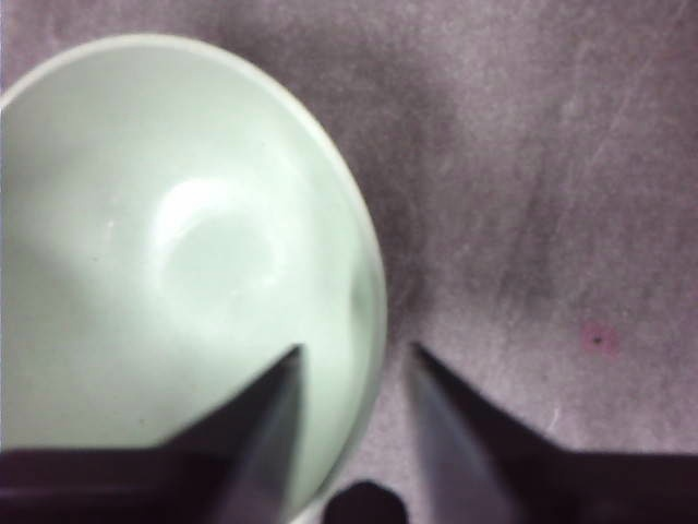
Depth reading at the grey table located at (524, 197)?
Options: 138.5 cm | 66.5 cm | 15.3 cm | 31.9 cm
15.3 cm
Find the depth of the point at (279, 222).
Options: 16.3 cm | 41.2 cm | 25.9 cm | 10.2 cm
16.3 cm
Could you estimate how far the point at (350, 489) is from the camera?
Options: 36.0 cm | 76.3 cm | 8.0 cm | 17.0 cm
17.0 cm
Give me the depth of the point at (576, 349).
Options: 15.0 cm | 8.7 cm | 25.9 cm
15.0 cm
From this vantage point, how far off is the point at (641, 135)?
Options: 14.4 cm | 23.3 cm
14.4 cm
